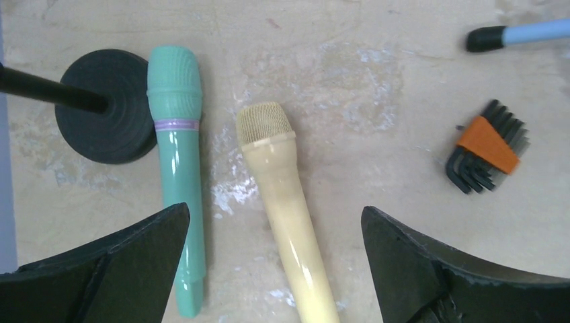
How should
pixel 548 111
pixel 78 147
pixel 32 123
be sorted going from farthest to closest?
pixel 32 123, pixel 78 147, pixel 548 111

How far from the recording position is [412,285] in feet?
0.291

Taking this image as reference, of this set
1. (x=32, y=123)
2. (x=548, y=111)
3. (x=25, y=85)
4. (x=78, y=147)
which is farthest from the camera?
(x=32, y=123)

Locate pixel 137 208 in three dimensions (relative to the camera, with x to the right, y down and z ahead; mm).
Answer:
(-148, 45, 283)

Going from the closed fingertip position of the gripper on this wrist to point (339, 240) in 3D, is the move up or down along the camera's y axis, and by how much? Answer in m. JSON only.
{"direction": "down", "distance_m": 0.046}

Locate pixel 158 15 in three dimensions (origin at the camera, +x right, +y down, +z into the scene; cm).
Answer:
(-12.6, -14.3, 27.8)

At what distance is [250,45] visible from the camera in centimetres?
26.9

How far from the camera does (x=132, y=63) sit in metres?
0.264

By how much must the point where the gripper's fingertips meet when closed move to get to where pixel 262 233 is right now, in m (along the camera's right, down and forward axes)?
(-0.017, 0.041, 0.122)

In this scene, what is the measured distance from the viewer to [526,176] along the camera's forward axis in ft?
0.801

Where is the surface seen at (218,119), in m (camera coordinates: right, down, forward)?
(-0.066, -0.041, 0.273)

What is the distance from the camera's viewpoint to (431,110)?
252 millimetres

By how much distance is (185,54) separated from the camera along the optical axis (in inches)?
9.41

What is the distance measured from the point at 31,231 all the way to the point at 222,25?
0.286 meters

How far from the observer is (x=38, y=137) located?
29.3cm

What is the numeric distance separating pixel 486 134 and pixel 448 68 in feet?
0.212

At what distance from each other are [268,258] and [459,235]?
171 millimetres

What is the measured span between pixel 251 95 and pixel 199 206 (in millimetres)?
110

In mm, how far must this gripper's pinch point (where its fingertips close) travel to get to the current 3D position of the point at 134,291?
71

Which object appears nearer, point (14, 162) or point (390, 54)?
point (390, 54)

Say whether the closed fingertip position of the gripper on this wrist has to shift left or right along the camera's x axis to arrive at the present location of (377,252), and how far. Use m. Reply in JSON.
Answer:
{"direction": "right", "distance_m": 0.045}

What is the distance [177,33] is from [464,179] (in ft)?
0.944

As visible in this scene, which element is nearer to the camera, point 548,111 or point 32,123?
point 548,111

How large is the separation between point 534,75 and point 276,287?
0.291 m

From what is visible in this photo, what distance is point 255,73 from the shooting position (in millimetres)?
268

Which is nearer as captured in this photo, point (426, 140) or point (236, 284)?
point (426, 140)

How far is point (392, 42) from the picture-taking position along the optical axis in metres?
0.255
